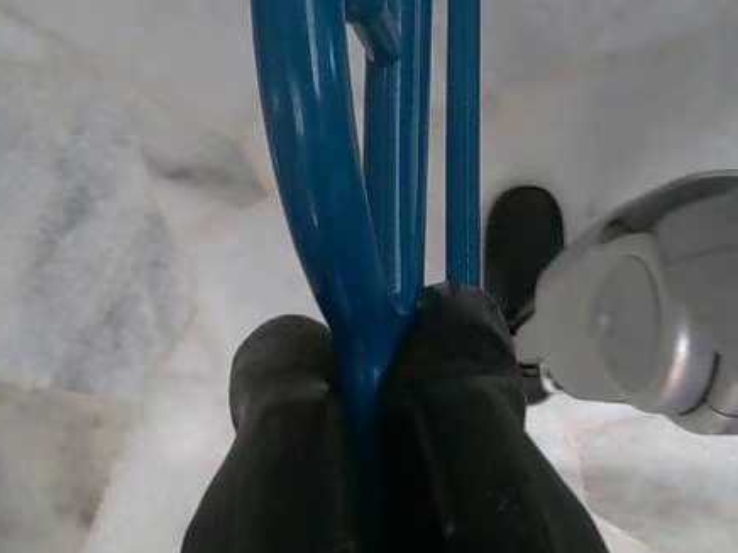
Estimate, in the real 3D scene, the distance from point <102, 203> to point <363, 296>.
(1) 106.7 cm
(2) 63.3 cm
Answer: 2
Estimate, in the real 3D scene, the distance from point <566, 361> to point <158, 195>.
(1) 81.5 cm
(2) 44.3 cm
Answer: 2
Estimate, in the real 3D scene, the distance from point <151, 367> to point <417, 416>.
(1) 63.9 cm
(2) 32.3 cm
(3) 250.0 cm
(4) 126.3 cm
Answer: 1
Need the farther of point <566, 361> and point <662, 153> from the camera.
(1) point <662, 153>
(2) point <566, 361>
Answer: 1
